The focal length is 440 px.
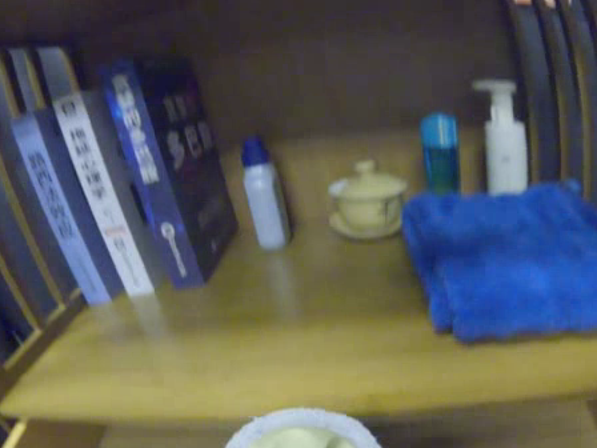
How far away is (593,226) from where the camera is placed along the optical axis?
29.5 cm

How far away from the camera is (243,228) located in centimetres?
55.2

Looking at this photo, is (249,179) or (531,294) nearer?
(531,294)

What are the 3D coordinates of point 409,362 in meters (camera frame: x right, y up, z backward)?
(0.072, -0.098, -0.258)

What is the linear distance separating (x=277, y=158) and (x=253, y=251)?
0.137 m

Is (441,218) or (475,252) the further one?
(441,218)

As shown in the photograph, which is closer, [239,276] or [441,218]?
[441,218]

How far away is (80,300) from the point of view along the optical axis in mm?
422

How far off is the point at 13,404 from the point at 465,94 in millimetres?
577

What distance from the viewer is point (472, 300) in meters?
0.254

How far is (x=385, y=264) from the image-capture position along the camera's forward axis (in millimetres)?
398

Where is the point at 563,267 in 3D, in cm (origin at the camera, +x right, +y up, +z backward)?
(17.6, -2.1, -25.4)

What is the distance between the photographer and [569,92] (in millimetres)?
343

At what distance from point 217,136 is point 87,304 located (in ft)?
0.887

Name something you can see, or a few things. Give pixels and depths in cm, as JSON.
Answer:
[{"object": "blue towel", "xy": [525, 260], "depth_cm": 26.8}, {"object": "books", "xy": [121, 187], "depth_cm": 39.6}]

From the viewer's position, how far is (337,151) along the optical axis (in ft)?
1.694

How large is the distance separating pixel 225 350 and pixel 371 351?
108mm

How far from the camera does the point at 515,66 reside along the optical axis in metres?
0.443
